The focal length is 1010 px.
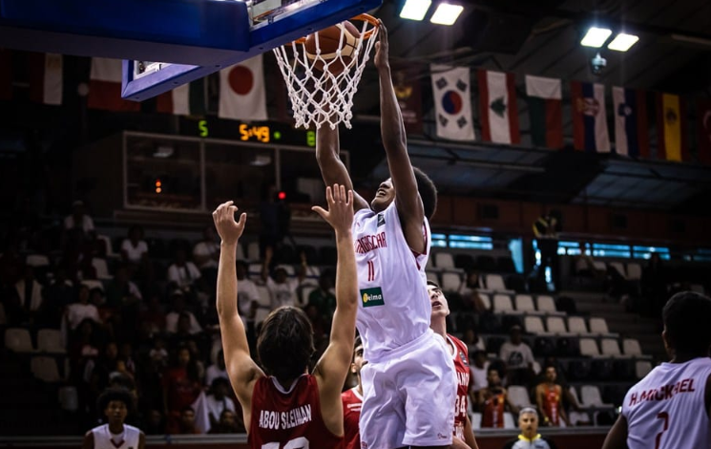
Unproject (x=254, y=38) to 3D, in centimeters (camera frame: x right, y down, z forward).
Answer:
(-46, -84, 456)

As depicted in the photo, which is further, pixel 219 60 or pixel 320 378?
pixel 219 60

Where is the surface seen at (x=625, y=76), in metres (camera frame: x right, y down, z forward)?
(5.62, -3.07, 21.12)

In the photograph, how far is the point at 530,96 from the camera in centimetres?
1753

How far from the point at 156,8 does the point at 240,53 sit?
41 centimetres

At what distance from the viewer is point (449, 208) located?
25.5 metres

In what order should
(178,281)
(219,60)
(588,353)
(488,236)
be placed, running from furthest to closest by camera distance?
(488,236) > (588,353) > (178,281) > (219,60)

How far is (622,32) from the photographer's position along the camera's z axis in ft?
52.6

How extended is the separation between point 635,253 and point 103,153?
1562cm

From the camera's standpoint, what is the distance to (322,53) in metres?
5.51

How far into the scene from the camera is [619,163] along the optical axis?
2606cm

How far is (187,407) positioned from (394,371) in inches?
295

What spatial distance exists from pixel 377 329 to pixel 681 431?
5.63 feet

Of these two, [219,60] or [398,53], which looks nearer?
[219,60]

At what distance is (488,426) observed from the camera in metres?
13.3

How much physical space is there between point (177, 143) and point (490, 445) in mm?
9834

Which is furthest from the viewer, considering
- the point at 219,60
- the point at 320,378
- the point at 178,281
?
the point at 178,281

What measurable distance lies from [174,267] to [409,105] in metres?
5.03

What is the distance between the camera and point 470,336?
1553 cm

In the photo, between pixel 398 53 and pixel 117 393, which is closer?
pixel 117 393

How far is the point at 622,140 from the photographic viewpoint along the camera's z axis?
59.6 feet

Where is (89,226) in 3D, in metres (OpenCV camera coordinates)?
(-4.11, 0.04, 15.64)

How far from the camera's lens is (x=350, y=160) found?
2267 centimetres
